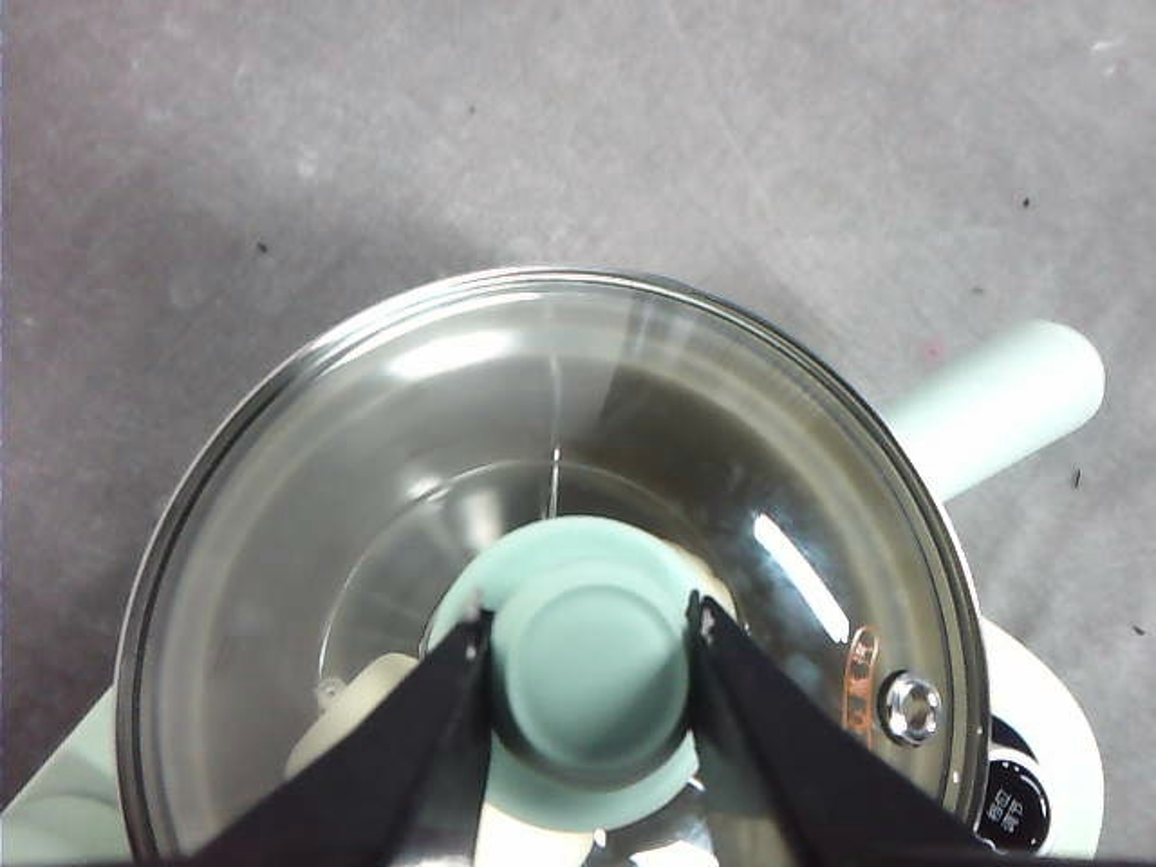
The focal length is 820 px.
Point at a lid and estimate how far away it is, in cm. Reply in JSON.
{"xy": [488, 405], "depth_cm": 17.4}
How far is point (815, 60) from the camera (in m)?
0.374
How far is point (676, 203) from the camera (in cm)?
34.7
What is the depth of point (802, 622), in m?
0.159
